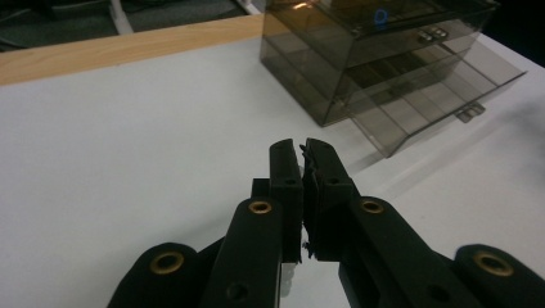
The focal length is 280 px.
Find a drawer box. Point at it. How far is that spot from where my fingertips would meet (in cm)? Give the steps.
Where the fingertips would meet: pixel (297, 170), depth ~ 11.2 cm
Drawer box: pixel (360, 58), depth ~ 24.4 cm
Ahead = object depth - fingertip depth = 24.4 - 11.2 = 13.2 cm
Right of the fingertips ~ 6.8 cm
Down from the fingertips ~ -9.1 cm
Distance = sqrt(ahead**2 + right**2 + down**2) = sqrt(13.2**2 + 6.8**2 + (-9.1)**2) = 17.4 cm
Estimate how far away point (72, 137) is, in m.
0.244
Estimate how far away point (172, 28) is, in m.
0.404
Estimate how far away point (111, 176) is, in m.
0.227
